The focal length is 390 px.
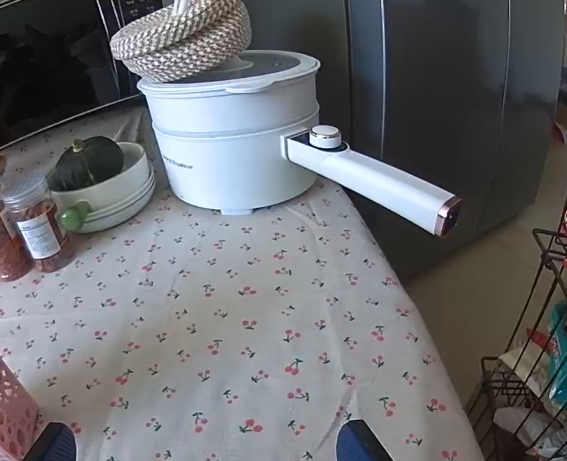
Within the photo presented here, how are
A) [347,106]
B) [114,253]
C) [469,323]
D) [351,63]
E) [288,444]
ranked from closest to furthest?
[288,444] → [114,253] → [351,63] → [347,106] → [469,323]

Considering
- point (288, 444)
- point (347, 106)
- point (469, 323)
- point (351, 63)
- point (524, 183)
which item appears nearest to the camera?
point (288, 444)

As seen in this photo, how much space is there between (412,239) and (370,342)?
1.543 ft

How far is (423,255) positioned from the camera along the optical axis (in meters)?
0.826

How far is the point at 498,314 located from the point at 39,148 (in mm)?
987

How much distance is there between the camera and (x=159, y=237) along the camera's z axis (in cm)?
48.0

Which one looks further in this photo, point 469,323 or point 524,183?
point 524,183

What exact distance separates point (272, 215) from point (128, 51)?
0.270m

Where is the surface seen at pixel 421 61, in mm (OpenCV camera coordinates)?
(219, -269, 545)

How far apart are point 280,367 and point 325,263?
146 mm

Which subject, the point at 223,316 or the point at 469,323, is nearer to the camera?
the point at 223,316

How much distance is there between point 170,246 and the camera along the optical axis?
1.525ft

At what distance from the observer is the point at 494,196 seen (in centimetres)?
90.3

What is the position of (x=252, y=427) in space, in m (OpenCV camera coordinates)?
(-0.020, 0.148, 0.269)

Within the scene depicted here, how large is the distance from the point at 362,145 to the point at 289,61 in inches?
7.41

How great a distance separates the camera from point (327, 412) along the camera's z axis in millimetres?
278

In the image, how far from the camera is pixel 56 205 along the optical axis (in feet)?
1.390

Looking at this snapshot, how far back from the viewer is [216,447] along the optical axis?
0.832 feet

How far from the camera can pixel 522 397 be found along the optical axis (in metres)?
0.348

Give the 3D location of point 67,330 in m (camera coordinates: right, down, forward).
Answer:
(-0.224, 0.098, 0.353)

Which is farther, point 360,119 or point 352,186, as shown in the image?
point 360,119

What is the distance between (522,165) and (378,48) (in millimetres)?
682

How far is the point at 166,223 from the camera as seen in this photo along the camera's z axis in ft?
1.657
